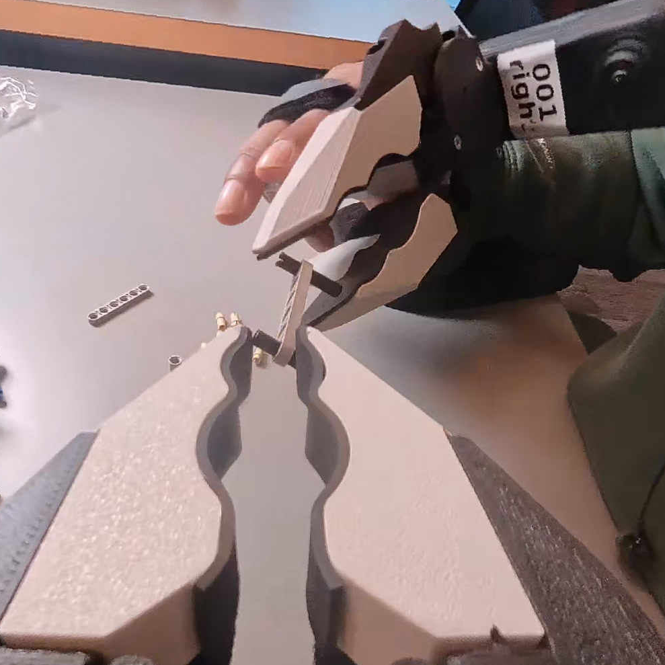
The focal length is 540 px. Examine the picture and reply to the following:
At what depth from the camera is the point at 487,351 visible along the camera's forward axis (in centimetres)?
35.8

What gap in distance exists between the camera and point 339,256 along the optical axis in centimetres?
24.4

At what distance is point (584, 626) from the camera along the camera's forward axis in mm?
66

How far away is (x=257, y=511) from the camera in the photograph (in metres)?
0.240

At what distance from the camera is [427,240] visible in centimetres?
24.0

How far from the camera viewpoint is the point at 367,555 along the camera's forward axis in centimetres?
7.2

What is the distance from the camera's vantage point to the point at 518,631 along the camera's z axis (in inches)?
2.53

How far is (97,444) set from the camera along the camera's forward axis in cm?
8.8
